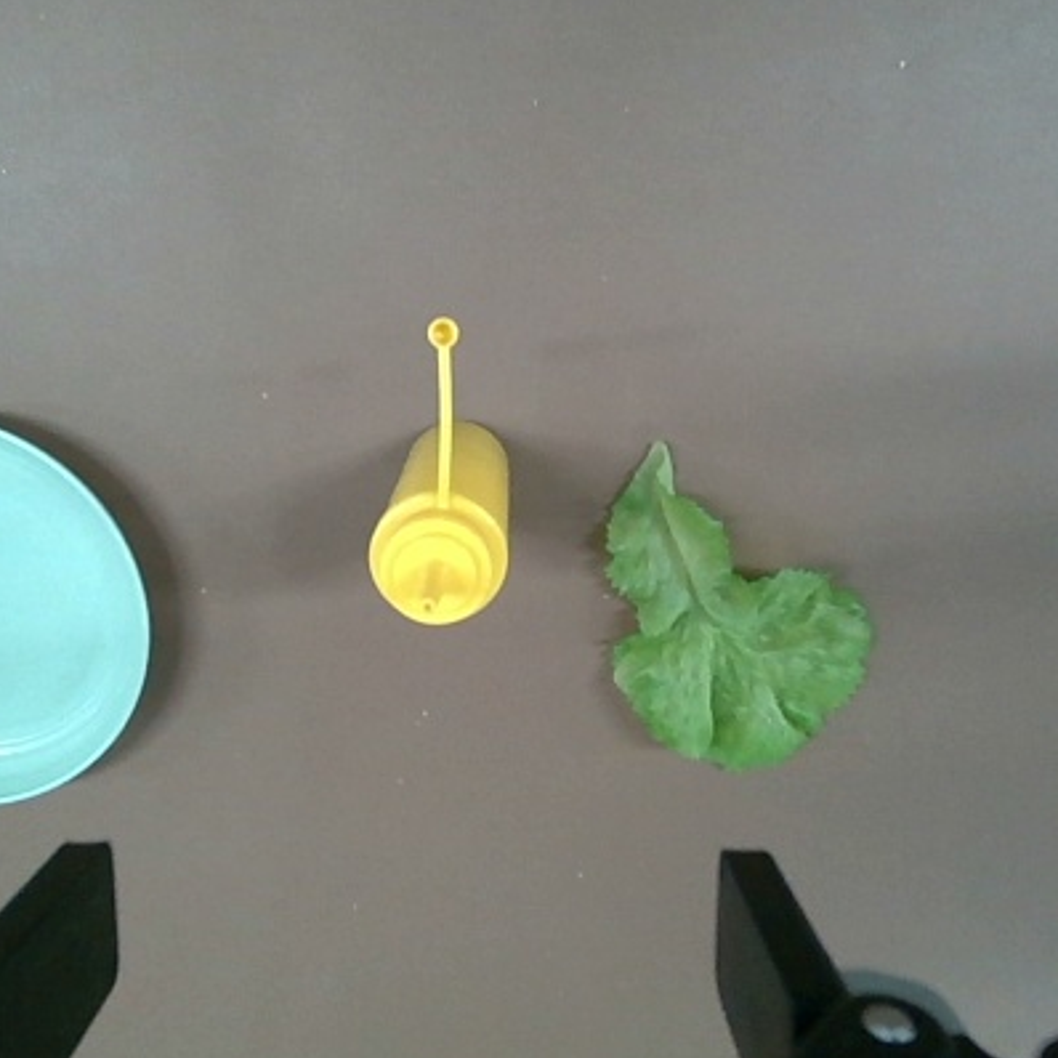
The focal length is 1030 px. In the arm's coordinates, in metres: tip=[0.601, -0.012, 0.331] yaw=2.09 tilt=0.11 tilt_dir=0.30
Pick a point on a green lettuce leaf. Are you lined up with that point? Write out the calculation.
Green lettuce leaf: pixel (737, 665)
Going straight down, the gripper lands at: (466, 561)
Offset right in the picture: about 0.125 m
Offset up in the picture: about -0.094 m
Picture right, in the arm's axes = (cos(yaw), sin(yaw)) = (cos(2.09), sin(2.09)) = (-0.496, 0.868)
Picture up, in the arm's axes = (-sin(yaw), cos(yaw)) = (-0.868, -0.496)
Move = offset right * picture right + offset up * picture up = 0.125 * (-0.496, 0.868) + (-0.094) * (-0.868, -0.496) = (0.020, 0.155) m
Goal = tip + move = (0.601, -0.012) + (0.020, 0.155) = (0.621, 0.143) m
Distance to move = sqrt(0.020^2 + 0.155^2) = 0.156 m
Lined up (within 0.02 m)? 0.156 >= 0.02, so no
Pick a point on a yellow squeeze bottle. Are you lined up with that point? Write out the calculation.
Yellow squeeze bottle: pixel (442, 535)
Going straight down, the gripper lands at: (466, 561)
Offset right in the picture: about -0.008 m
Offset up in the picture: about 0.009 m
Picture right, in the arm's axes = (cos(yaw), sin(yaw)) = (cos(2.09), sin(2.09)) = (-0.496, 0.868)
Picture up, in the arm's axes = (-sin(yaw), cos(yaw)) = (-0.868, -0.496)
Move = offset right * picture right + offset up * picture up = -0.008 * (-0.496, 0.868) + 0.009 * (-0.868, -0.496) = (-0.004, -0.011) m
Goal = tip + move = (0.601, -0.012) + (-0.004, -0.011) = (0.597, -0.023) m
Distance to move = sqrt((-0.004)^2 + (-0.011)^2) = 0.012 m
Lined up (within 0.02 m)? 0.012 < 0.02, so yes
